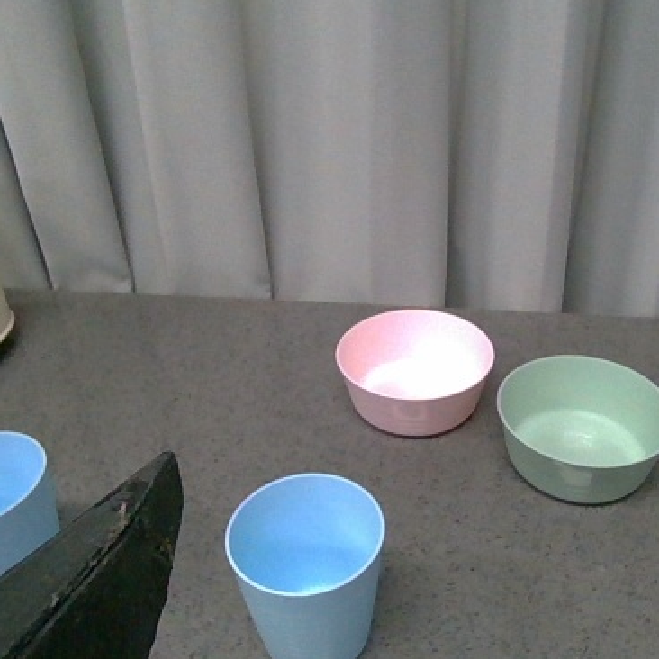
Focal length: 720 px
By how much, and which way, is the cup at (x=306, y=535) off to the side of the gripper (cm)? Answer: I'd say 6.2 cm to the left.
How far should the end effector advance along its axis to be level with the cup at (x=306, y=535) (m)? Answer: Something like 0.206 m.
